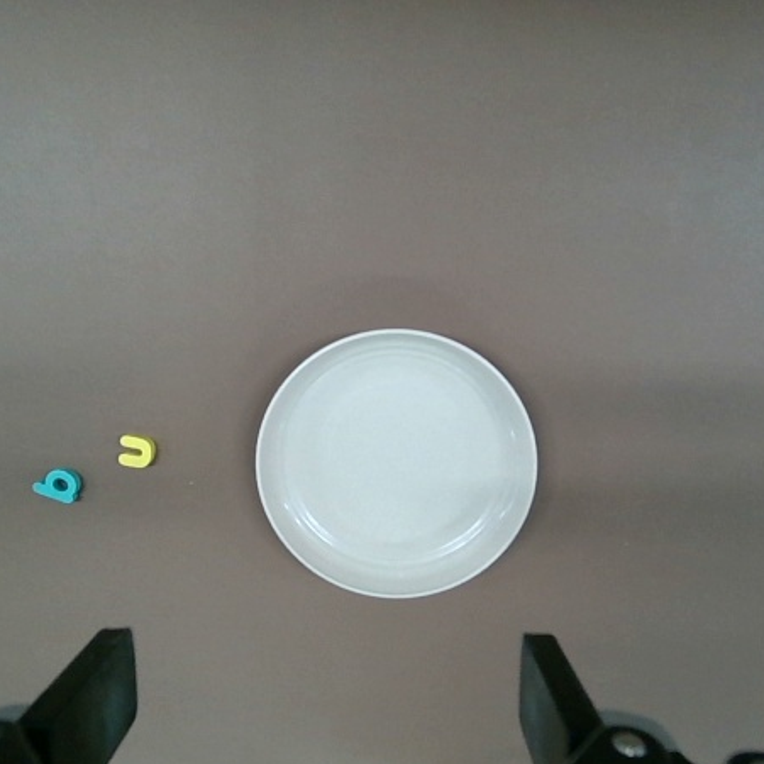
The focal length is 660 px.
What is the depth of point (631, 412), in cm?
47.1
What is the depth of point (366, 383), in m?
0.470
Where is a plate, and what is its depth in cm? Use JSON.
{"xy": [397, 453], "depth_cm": 48.2}
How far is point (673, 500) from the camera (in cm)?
48.4
